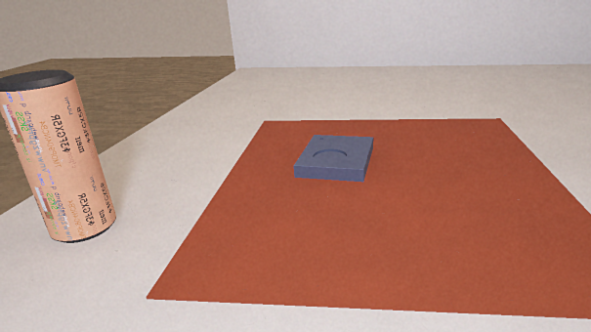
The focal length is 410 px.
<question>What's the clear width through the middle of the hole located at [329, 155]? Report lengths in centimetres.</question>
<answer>3.6 cm</answer>
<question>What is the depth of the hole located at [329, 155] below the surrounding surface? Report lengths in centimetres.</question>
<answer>0.3 cm</answer>
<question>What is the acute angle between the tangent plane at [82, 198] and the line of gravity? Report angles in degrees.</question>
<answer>0°</answer>
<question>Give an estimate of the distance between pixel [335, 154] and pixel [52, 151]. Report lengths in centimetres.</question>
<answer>26.3 cm</answer>
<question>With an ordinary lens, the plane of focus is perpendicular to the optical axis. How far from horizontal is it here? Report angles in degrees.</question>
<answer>65°</answer>
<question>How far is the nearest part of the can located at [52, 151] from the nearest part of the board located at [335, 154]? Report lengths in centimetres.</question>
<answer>17.3 cm</answer>
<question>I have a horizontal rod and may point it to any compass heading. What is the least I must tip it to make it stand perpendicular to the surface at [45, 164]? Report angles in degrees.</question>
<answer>0°</answer>
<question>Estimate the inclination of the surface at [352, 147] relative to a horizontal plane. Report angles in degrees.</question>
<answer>0°</answer>
